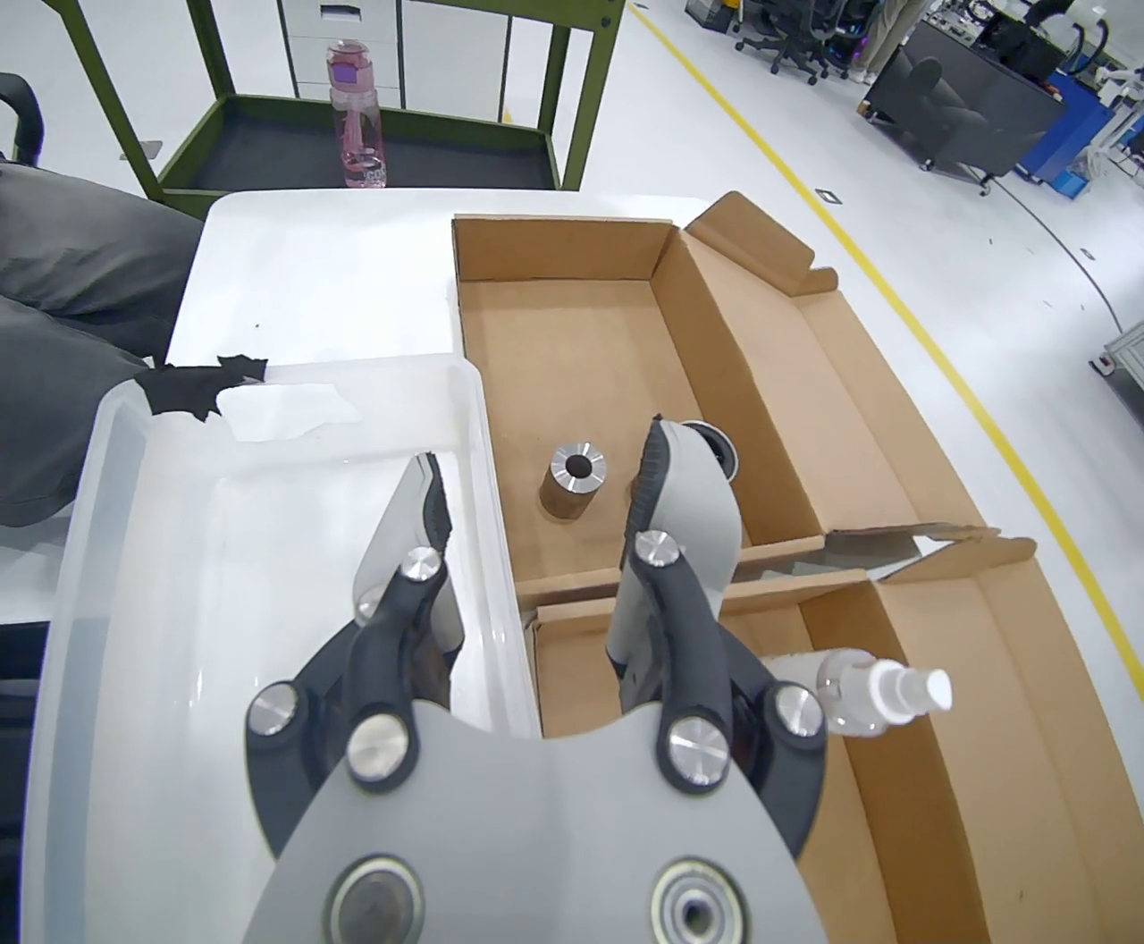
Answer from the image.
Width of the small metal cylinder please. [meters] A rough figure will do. 0.04
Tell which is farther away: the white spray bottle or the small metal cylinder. small metal cylinder
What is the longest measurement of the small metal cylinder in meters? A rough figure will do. 0.06
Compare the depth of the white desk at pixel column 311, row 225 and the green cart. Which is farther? green cart
